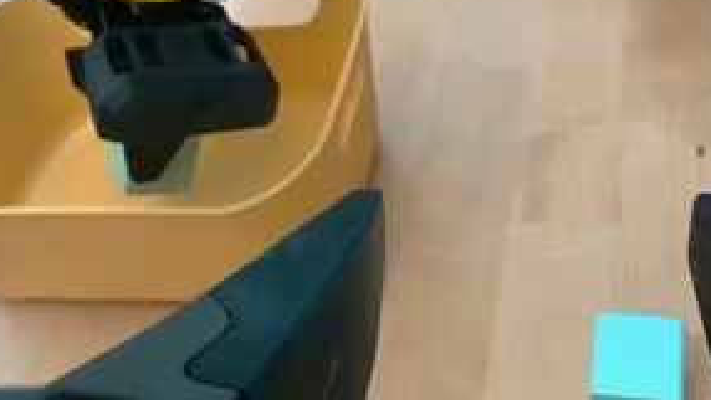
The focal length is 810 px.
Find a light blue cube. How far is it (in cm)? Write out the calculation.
Location: (637, 363)
Edges: (592, 377), (684, 377)
Span in pixels = 684 - 592 = 92 px
True span ≈ 2.9 cm
Depth = focal length · true span / span in pixels = 810 · 2.9 / 92 = 25.5 cm
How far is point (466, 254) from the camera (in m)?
0.339
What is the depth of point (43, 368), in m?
0.332
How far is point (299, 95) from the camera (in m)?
0.411
